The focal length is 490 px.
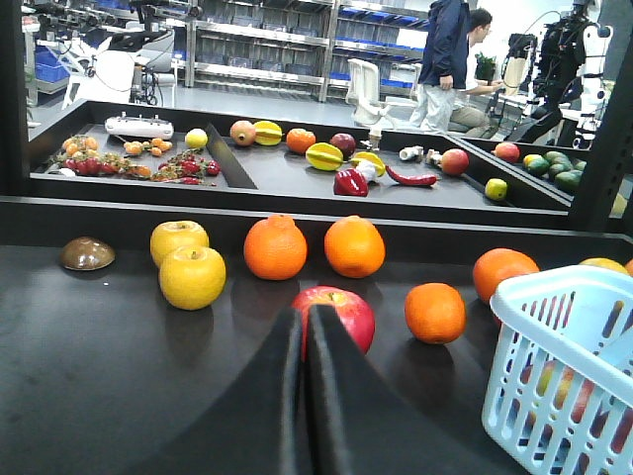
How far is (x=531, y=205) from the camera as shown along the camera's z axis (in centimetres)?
119.5

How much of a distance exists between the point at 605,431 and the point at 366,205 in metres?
0.589

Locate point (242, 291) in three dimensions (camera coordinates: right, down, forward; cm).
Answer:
(-9.1, 10.8, 69.0)

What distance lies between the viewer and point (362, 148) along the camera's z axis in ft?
5.118

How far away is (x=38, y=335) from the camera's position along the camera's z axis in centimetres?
53.3

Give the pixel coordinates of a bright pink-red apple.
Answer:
(342, 306)

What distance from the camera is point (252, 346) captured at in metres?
0.572

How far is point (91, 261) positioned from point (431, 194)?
852 mm

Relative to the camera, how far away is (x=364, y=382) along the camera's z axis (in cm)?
8.3

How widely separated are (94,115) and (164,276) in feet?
3.210

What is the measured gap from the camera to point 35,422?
0.423 m

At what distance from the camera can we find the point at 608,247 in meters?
0.923

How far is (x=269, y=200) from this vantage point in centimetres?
88.0

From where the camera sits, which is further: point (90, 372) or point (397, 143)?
point (397, 143)

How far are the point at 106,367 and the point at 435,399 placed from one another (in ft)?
1.141

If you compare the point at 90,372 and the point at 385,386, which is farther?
the point at 90,372

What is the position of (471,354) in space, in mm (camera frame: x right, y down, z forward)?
(206, 176, 620)

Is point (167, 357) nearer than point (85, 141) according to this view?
Yes
